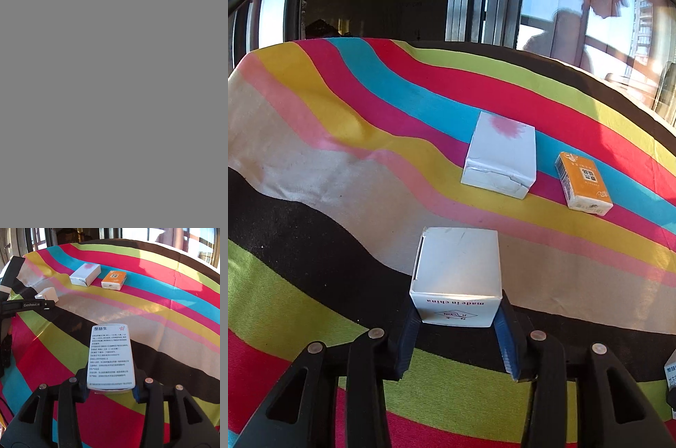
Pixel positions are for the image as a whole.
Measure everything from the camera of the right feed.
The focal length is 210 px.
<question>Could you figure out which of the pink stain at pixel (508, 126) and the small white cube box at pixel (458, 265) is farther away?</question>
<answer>the pink stain</answer>
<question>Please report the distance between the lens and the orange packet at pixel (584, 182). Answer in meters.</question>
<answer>0.189m</answer>
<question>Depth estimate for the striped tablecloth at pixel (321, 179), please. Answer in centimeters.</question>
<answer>12.1cm</answer>
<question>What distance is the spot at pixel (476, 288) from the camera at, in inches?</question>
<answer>3.4in</answer>
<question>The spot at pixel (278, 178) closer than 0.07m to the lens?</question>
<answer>no</answer>
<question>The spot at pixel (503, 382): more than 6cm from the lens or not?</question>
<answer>yes</answer>
